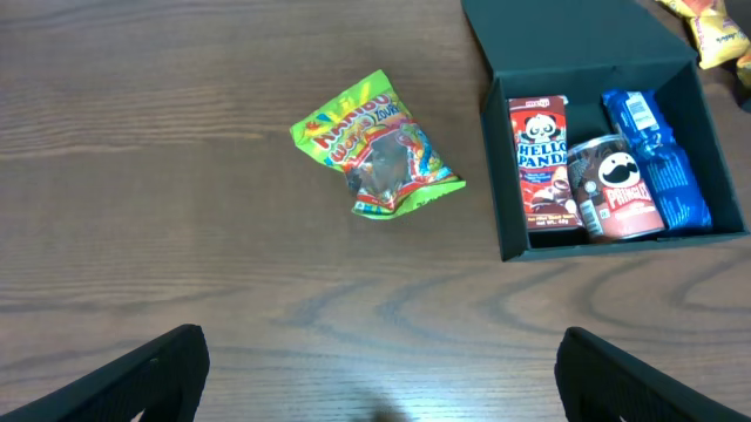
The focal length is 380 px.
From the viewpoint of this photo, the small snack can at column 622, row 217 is 35.2 cm away.
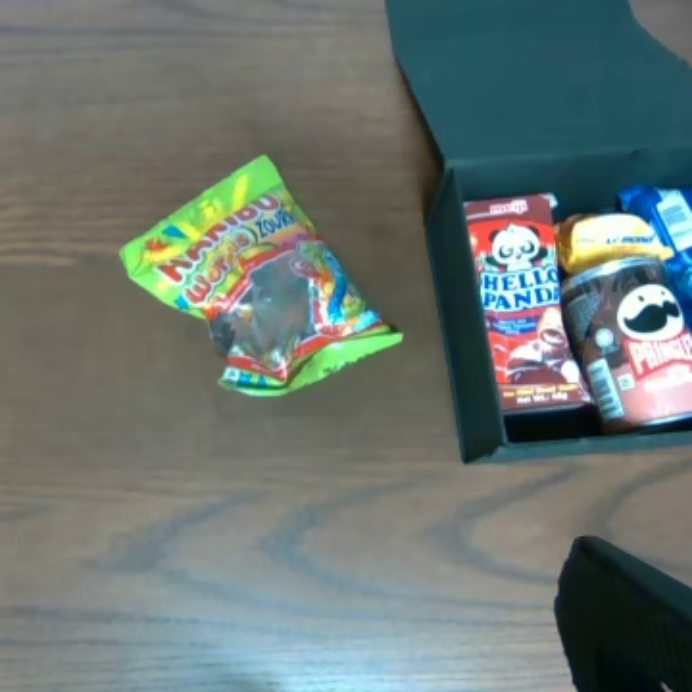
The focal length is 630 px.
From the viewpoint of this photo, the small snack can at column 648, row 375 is 36.1 cm away.
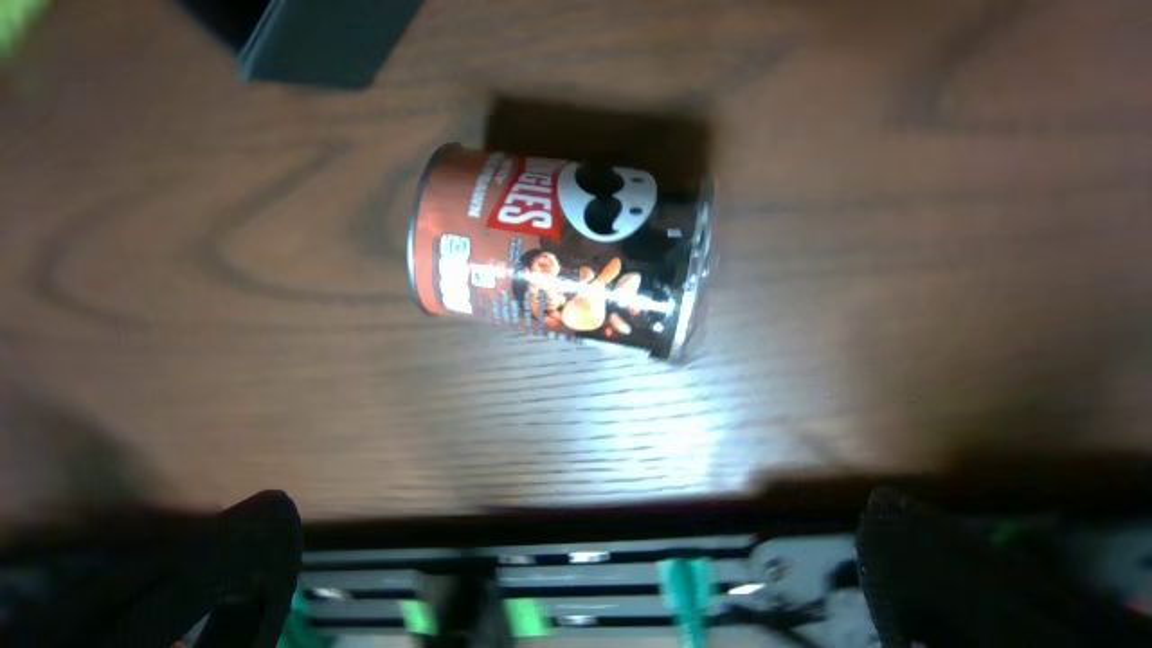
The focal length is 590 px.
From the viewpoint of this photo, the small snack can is 19.5 cm away.
